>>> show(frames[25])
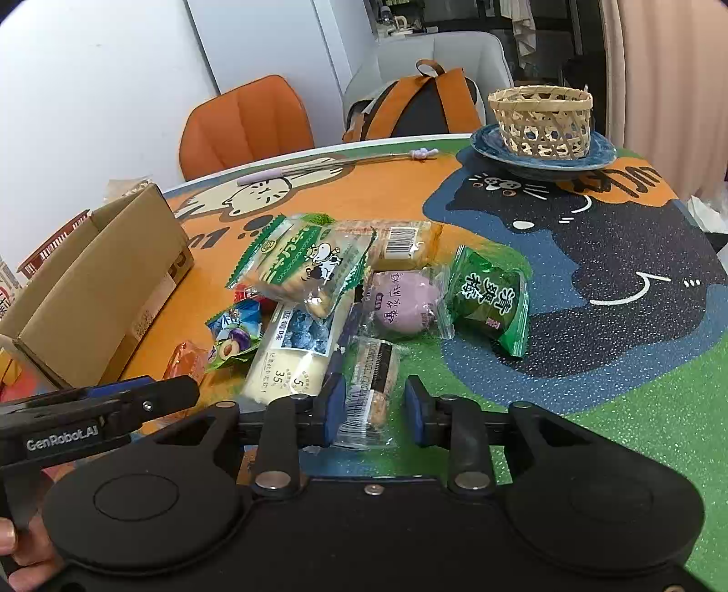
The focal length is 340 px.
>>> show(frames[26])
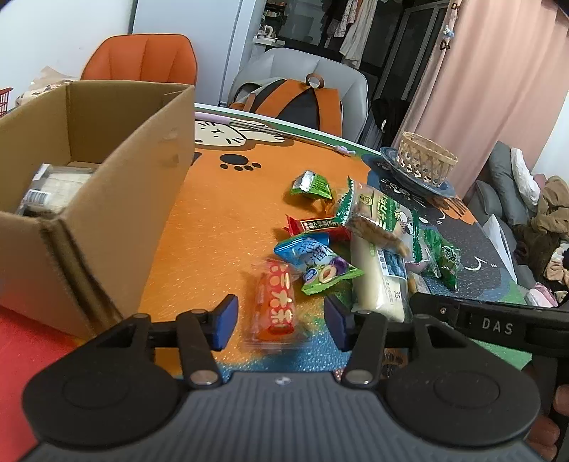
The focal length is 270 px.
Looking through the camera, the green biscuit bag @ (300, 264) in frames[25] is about 18.0 centimeters away.
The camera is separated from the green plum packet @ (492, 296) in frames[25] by 16.7 centimeters.
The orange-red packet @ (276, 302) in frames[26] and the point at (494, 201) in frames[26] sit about 203.8 centimeters from each other.
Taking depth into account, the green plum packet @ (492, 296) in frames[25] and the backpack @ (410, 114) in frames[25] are 63.6 centimeters apart.
